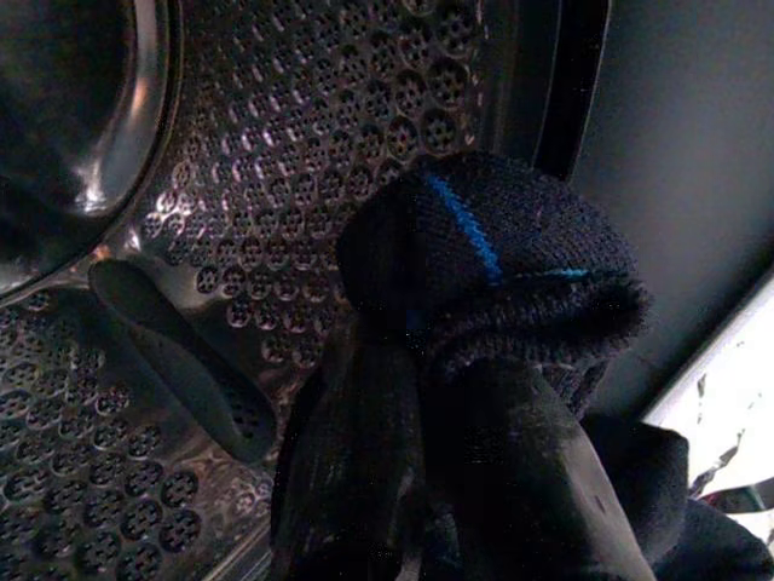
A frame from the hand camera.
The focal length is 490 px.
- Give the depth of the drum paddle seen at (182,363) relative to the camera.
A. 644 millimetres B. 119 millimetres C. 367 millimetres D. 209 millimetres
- C
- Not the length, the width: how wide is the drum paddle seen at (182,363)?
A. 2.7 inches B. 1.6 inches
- B
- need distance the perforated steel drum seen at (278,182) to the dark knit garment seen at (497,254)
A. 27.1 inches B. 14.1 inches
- B
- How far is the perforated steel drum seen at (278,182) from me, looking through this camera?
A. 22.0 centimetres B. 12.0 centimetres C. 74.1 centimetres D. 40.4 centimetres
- D
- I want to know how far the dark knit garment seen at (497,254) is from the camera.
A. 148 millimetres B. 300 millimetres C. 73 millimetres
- C
